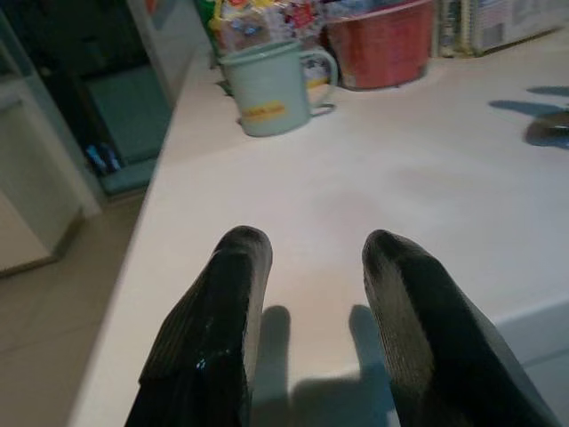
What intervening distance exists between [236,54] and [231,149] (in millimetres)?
105

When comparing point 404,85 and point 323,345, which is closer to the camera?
point 323,345

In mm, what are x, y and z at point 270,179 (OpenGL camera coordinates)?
(-15, 27, -293)

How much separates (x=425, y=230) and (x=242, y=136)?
25.8cm

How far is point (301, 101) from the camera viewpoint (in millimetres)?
374

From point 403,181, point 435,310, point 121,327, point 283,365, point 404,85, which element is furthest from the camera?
point 404,85

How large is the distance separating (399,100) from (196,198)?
0.24 meters

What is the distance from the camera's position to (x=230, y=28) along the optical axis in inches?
17.72

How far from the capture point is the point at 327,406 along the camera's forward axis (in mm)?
139

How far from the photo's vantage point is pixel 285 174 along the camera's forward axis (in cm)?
29.3

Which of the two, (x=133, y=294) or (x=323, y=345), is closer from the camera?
(x=323, y=345)

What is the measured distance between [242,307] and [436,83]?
409 mm

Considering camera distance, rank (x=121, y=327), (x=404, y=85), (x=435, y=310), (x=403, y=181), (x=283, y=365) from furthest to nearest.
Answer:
(x=404, y=85)
(x=403, y=181)
(x=121, y=327)
(x=283, y=365)
(x=435, y=310)

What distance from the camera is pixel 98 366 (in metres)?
0.17

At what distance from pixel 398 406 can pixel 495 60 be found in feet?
1.50

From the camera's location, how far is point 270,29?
1.510 feet

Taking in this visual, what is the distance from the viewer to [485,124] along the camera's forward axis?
283 millimetres

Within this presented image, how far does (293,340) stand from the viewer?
15.4 cm

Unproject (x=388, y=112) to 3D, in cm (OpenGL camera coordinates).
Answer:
(10.0, 10.0, -36.1)

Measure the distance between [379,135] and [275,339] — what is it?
218 millimetres

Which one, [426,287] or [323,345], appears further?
[323,345]

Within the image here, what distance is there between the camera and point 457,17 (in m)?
0.45

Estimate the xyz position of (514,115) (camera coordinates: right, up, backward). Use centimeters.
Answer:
(17.8, 7.7, -28.5)
